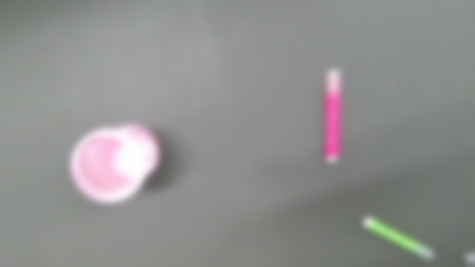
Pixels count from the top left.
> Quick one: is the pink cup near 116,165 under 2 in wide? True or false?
false
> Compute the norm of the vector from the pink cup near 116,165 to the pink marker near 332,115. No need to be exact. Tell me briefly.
Around 13 in.
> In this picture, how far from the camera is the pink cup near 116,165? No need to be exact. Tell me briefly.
About 21 in.
